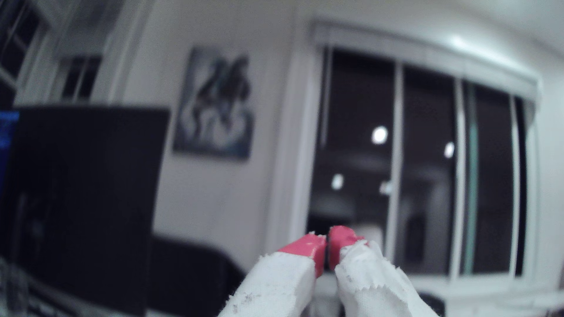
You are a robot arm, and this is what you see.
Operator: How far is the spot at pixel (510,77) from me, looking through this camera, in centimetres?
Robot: 145 centimetres.
